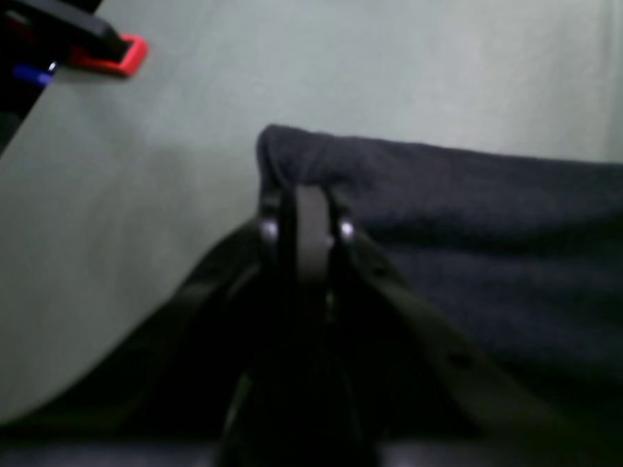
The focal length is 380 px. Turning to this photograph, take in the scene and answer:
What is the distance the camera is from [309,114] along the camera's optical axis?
222 millimetres

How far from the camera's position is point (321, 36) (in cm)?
24.6

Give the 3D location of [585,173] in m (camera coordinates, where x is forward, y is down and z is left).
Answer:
(0.166, -0.026, -0.117)

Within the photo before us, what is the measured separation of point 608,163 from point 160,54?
27.2 cm

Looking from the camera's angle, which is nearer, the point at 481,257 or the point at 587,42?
the point at 481,257

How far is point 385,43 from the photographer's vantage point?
234mm

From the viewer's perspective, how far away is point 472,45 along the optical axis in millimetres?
223

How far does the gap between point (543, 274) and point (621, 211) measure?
4.0 centimetres

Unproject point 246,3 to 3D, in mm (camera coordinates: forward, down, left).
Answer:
(271, -165, 47)

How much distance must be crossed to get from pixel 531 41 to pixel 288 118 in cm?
14.3

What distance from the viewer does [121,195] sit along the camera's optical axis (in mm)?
220

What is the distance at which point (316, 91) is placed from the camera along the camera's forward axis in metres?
0.23

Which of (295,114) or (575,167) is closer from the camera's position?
(575,167)

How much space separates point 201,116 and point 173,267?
0.10 m

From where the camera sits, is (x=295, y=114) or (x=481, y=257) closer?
(x=481, y=257)

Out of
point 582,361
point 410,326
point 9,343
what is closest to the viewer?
point 410,326

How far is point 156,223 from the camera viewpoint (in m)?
0.21

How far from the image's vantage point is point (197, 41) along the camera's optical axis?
0.864 feet

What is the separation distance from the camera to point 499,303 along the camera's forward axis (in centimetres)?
15.0

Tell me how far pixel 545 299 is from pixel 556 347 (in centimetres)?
1.8

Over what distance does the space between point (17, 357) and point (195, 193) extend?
12.7 cm

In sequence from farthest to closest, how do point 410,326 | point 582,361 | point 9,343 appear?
point 9,343
point 582,361
point 410,326

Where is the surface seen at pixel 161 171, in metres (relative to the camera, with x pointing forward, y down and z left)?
(0.223, -0.037, 0.089)
